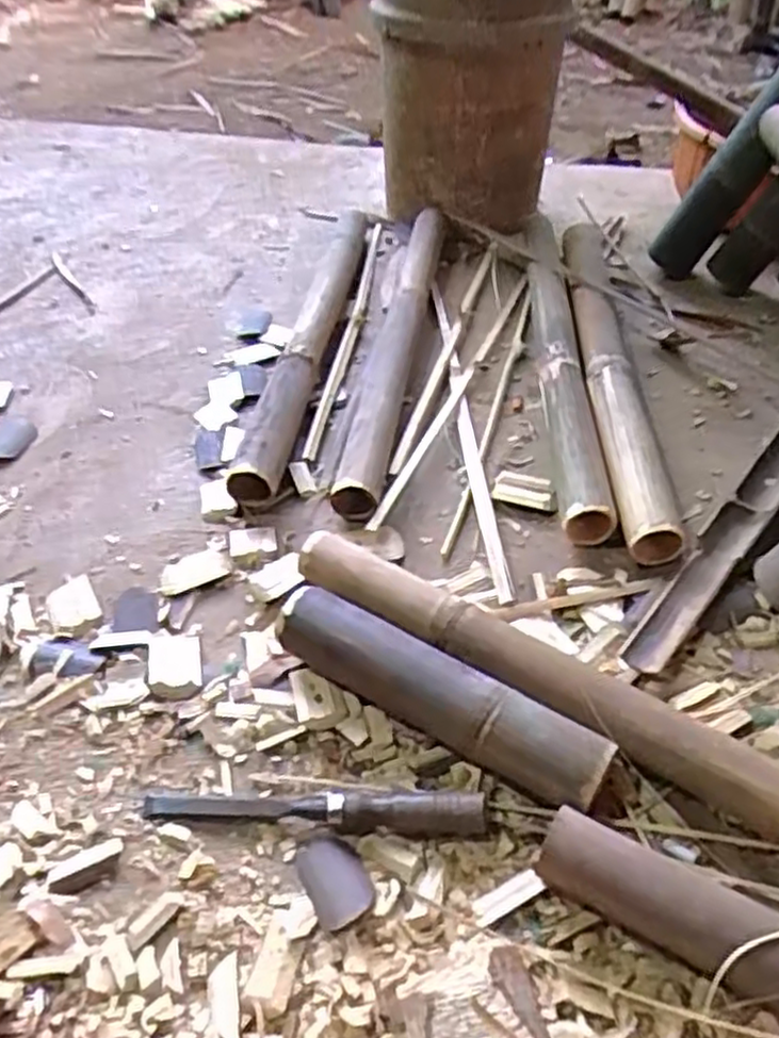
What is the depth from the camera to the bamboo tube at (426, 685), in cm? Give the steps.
Edge pixels: (281, 612), (604, 786)
True size across the line of sight ≈ 28.1 cm
Size in the image = sqrt((604 - 281)^2 + (786 - 612)^2) = 367 px
Focal length ≈ 780 px
Depth = focal length * true size / size in the image = 780 * 28.1 / 367 = 59.7 cm
